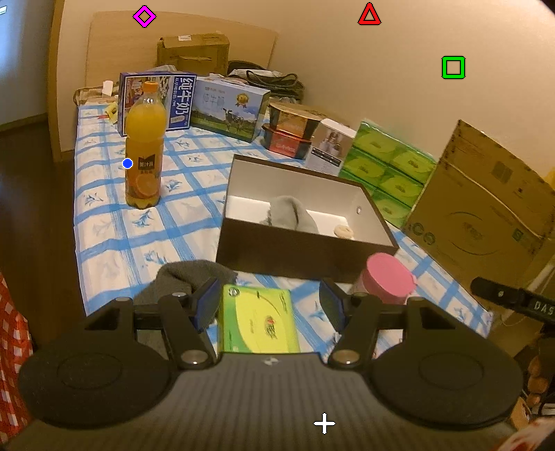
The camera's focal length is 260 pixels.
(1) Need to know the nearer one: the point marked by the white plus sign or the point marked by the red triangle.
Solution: I'd say the point marked by the white plus sign.
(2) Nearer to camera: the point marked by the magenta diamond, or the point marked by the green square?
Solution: The point marked by the green square is closer.
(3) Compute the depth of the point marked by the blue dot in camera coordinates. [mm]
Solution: Depth: 476 mm.
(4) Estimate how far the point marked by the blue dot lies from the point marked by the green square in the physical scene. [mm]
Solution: 1361 mm
